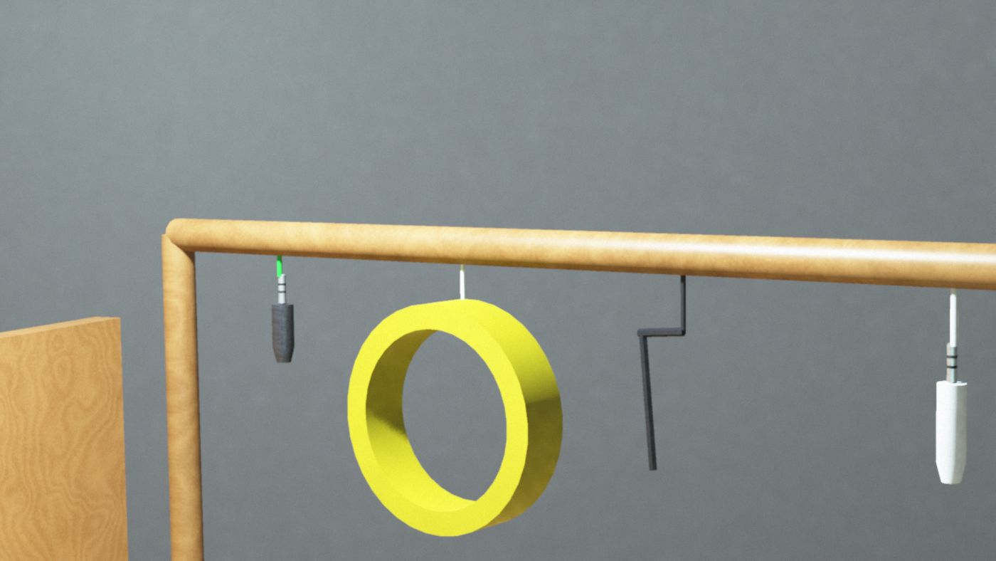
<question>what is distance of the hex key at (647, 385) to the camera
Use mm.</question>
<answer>678 mm, roughly.</answer>
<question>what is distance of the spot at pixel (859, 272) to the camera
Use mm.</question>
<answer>611 mm, roughly.</answer>
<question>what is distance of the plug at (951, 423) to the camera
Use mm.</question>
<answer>597 mm, roughly.</answer>
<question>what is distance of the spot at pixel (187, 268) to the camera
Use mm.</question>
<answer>841 mm, roughly.</answer>
